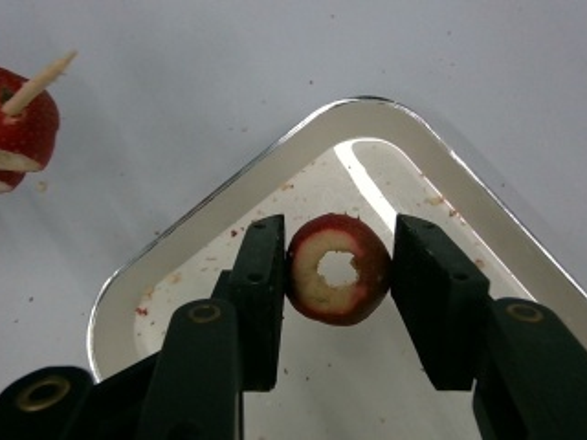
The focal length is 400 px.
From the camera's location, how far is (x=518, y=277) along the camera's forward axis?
0.14 meters

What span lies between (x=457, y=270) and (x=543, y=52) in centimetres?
13.0

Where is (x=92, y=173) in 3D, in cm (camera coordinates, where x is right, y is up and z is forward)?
(-9.2, 2.1, 18.5)

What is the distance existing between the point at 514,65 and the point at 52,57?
0.705 feet

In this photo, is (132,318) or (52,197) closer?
(132,318)

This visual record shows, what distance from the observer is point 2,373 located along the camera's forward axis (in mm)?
176

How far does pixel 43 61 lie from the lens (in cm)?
20.3

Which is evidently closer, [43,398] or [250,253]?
[43,398]

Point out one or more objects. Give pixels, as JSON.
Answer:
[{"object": "cored fruit slice", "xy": [336, 270]}]

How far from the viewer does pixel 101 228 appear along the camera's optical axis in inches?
7.04

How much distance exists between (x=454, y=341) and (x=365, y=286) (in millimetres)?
21

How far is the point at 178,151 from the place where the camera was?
178 millimetres

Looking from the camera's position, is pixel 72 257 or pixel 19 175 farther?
pixel 72 257

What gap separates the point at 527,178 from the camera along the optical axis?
146 mm

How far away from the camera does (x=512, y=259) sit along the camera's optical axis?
13.5 cm

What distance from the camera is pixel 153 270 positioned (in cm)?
16.0

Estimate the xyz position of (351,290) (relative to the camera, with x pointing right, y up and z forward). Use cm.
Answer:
(1.2, -1.5, 8.4)

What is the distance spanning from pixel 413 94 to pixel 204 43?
0.10m
